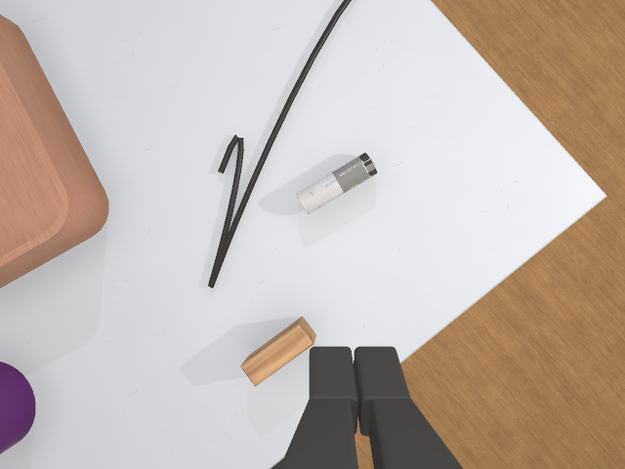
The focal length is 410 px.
Does the TCP fall short of the point at (362, 220) after 180 mm along its heading? Yep.
Does the TCP fall short of the battery after 600 mm along its heading? Nope.
Does the TCP fall short of the block after 90 mm along its heading? Yep.
Does the TCP fall short of the point at (170, 191) after 200 mm along its heading? Yep.
